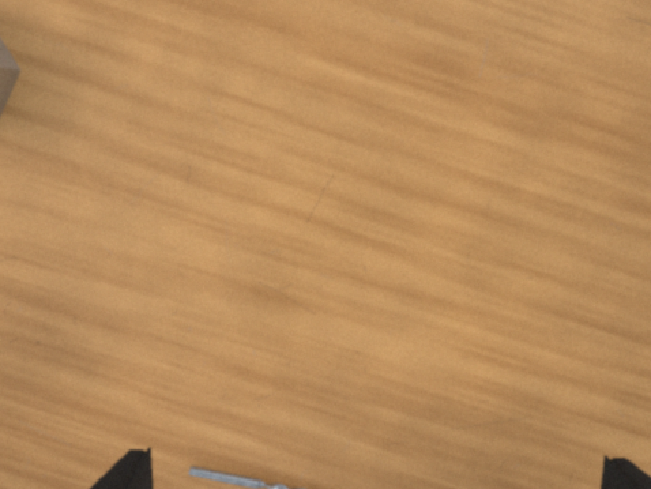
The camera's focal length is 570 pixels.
From the lens, the spot at (345,64) is about 15.2cm away.
Going straight from the spot at (428,196) to the spot at (345,64) covers 4.2cm.
Measured from the camera, the spot at (177,259) is 16.7cm away.
The scene depth at the spot at (192,164) is 16.1cm.
